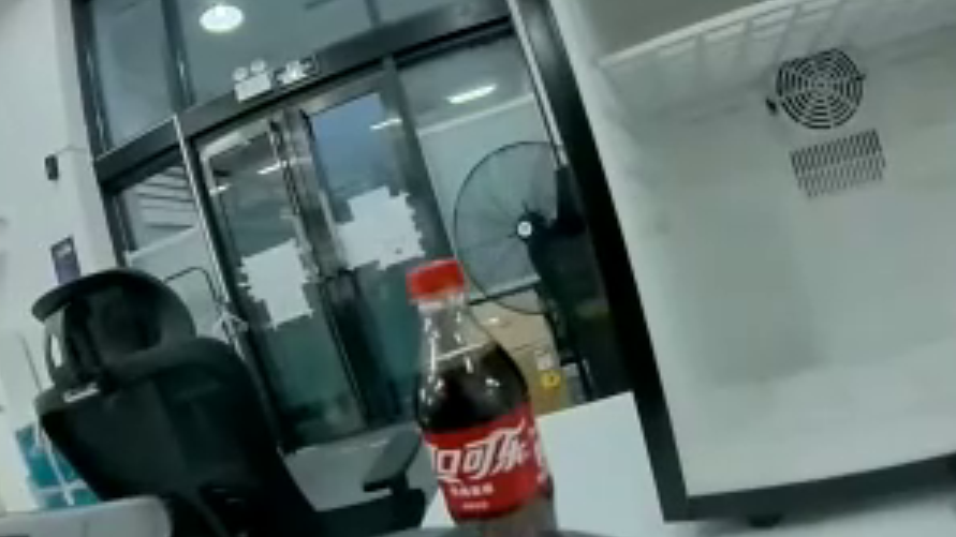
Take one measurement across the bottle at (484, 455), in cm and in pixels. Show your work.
Physical span ~ 5.2 cm
Edge pixels: (437, 472), (534, 438)
Span in the image = sqrt((534 - 437)**2 + (472 - 438)**2) = 103 px
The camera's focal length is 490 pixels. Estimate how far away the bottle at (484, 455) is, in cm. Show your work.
Depth = focal length * physical span / span in the image = 490 * 5.2 / 103 = 24.7 cm
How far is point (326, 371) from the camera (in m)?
3.427
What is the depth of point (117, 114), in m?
3.276
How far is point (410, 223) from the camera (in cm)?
329.1
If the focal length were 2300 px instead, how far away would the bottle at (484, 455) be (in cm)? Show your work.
Depth = focal length * physical span / span in the image = 2300 * 5.2 / 103 = 116.1 cm
